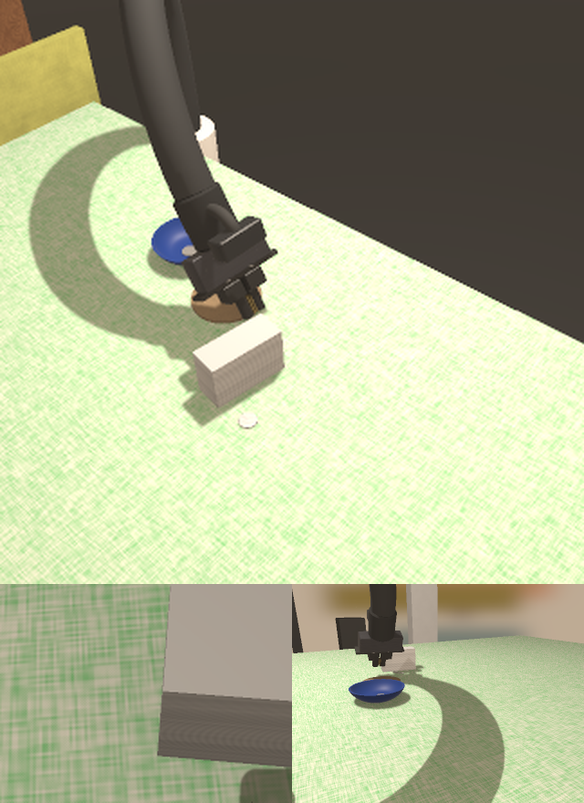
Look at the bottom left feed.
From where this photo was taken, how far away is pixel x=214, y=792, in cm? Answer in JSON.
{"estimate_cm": 12.7}
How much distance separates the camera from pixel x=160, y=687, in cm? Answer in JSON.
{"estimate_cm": 13.7}
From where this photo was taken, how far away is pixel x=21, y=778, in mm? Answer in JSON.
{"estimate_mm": 128}
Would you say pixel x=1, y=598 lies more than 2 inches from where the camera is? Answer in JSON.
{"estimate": true}
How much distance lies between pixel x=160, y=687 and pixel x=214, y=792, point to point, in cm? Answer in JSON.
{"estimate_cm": 3.4}
